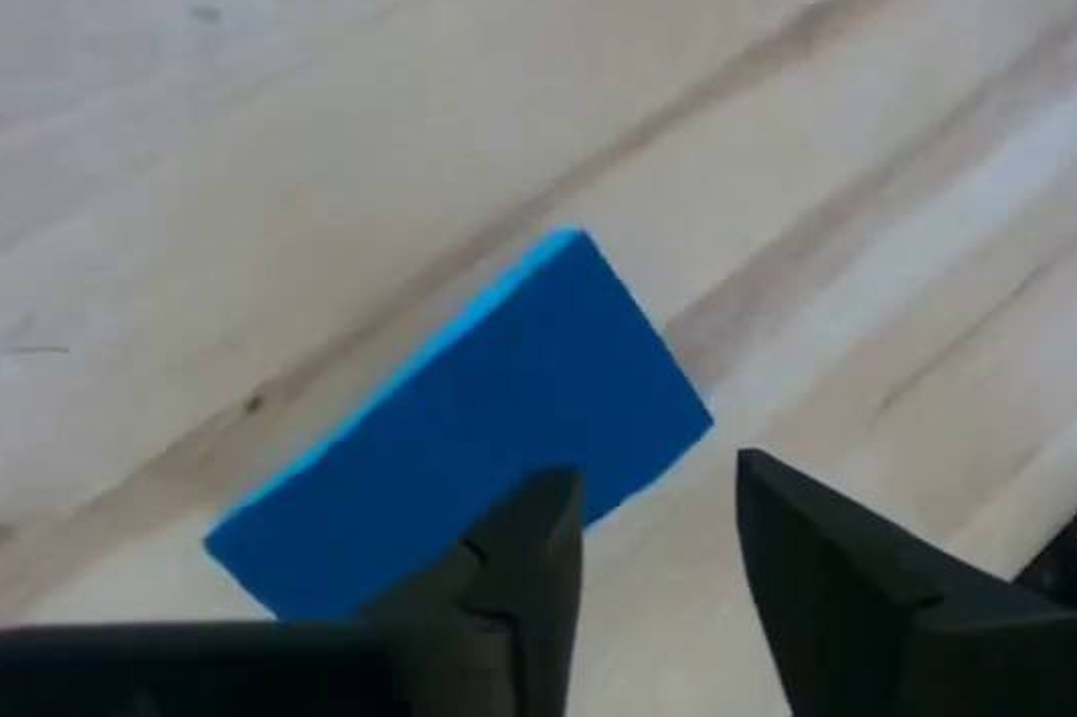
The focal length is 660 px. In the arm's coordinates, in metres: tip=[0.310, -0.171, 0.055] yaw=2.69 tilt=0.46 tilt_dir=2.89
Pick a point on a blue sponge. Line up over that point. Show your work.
Blue sponge: pixel (543, 385)
Where the gripper would land: (564, 407)
Error right in the picture ≈ -0.004 m
Error up in the picture ≈ 0.005 m
Picture right, in the arm's axes = (cos(yaw), sin(yaw)) = (cos(2.69), sin(2.69)) = (-0.900, 0.436)
Picture up, in the arm's axes = (-sin(yaw), cos(yaw)) = (-0.436, -0.900)
Move = error right * picture right + error up * picture up = -0.004 * (-0.900, 0.436) + 0.005 * (-0.436, -0.900) = (0.001, -0.006) m
Target = tip + move = (0.310, -0.171) + (0.001, -0.006) = (0.311, -0.177) m
Length of the move = sqrt(0.001^2 + (-0.006)^2) = 0.006 m
Lined up to begin with (within 0.02 m)? 0.006 < 0.02, so yes
